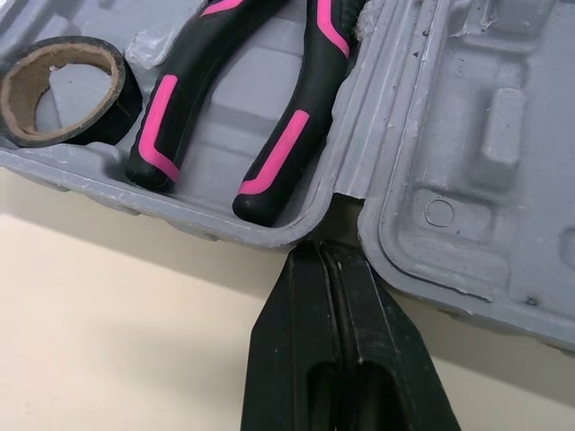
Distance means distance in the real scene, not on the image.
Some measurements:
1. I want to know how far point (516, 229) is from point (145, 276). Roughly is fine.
11 cm
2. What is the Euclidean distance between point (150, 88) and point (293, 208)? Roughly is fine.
6 cm
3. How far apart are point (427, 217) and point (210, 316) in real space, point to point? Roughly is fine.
7 cm
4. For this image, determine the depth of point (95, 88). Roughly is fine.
12 cm
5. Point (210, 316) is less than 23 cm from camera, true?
yep
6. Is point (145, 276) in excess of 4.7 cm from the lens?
yep
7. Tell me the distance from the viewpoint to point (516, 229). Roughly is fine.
10 cm
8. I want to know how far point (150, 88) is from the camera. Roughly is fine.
11 cm
